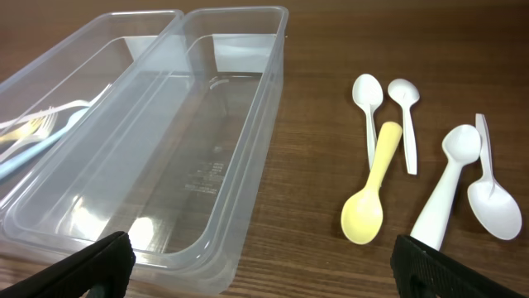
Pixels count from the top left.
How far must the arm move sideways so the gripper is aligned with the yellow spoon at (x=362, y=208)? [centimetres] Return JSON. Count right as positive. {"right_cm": 8.6}
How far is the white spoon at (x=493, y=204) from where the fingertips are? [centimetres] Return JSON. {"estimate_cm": 23.2}
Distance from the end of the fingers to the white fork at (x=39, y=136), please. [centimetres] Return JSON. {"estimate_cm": 39.6}
